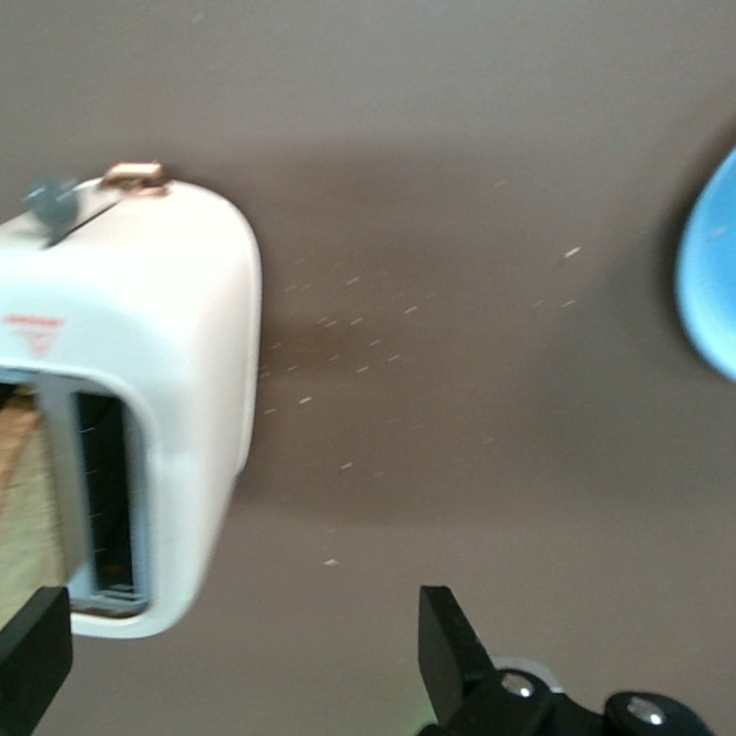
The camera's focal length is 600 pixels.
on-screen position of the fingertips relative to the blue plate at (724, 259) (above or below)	below
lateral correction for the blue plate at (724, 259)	right
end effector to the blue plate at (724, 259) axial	19.6 centimeters
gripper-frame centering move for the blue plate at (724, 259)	27.1 centimeters to the right / 11.4 centimeters up
